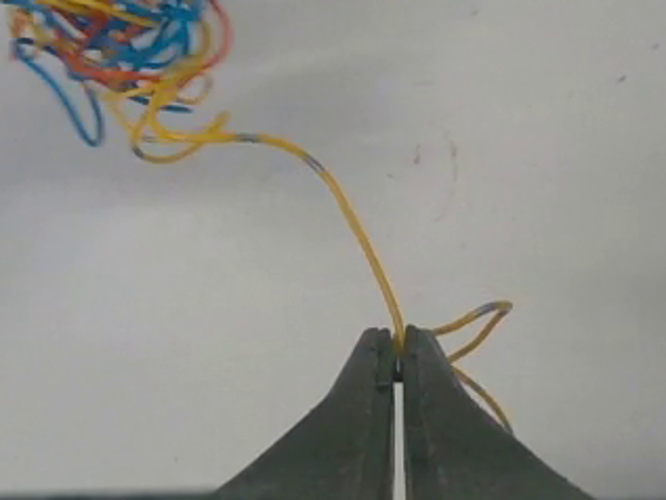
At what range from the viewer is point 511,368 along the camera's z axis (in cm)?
27.6

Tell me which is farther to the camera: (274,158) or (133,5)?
(274,158)

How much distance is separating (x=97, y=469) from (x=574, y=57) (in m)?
0.262

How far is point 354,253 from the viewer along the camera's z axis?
13.05 inches

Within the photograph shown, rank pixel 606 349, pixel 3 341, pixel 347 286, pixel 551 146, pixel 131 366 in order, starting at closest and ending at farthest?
pixel 606 349 < pixel 551 146 < pixel 347 286 < pixel 131 366 < pixel 3 341

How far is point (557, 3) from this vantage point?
1.059ft

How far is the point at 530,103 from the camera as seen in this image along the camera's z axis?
0.312 metres

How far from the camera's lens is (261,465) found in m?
0.088

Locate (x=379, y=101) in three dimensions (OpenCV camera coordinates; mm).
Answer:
(20, -64, 355)

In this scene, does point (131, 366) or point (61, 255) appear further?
point (61, 255)

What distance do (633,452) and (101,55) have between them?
200 mm

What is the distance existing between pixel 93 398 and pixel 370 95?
0.605 feet

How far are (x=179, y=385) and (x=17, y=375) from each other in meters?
0.107

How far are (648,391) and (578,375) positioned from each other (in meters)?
0.023

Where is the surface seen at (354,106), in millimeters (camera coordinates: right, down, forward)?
(10, -63, 361)

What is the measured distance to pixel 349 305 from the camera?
1.059 feet

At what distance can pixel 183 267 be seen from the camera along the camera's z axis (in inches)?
14.96

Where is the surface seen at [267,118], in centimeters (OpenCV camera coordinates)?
(-3.0, -6.1, 38.7)

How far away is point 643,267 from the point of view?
26.4 cm

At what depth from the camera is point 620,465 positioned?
0.245 meters

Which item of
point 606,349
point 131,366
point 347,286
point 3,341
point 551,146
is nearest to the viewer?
point 606,349

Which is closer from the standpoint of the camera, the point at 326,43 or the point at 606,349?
the point at 606,349

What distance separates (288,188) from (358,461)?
28.2 centimetres
